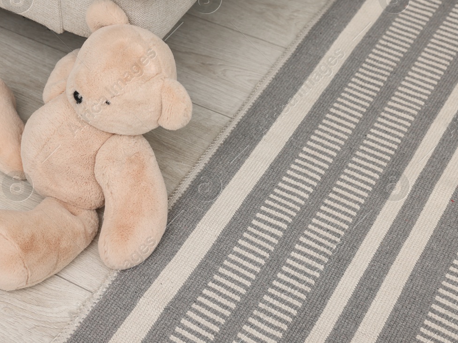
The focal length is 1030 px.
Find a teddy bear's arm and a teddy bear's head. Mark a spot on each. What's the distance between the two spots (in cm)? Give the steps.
Teddy bear's arm: at (130, 200), depth ~ 125.7 cm
Teddy bear's head: at (125, 78), depth ~ 124.0 cm
Gap across the image ~ 15.0 cm
Depth gap = 125.7 - 124.0 = 1.7 cm
Straight-line distance = sqrt(gap across the image**2 + depth gap**2) = sqrt(15.0**2 + 1.7**2) = 15.1 cm
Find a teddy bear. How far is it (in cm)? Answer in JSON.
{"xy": [74, 153], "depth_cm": 129.2}
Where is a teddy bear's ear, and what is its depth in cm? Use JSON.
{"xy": [174, 105], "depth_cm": 123.5}
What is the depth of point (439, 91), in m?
1.48
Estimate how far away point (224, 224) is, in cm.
132.0
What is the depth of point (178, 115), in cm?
123.8
